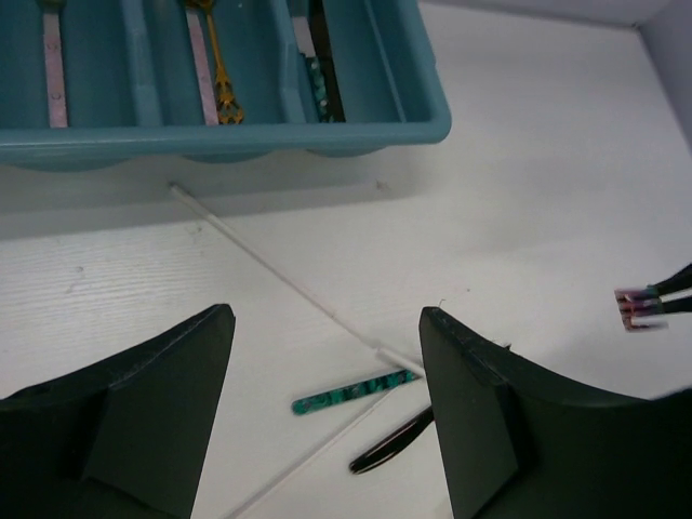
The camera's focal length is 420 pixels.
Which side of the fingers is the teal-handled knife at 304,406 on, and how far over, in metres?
0.026 m to the left
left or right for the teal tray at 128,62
Left
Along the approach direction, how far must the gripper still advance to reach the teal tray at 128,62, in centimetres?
24.3 cm
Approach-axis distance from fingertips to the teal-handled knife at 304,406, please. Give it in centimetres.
5.2 cm
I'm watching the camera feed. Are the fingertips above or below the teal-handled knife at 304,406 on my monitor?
Above
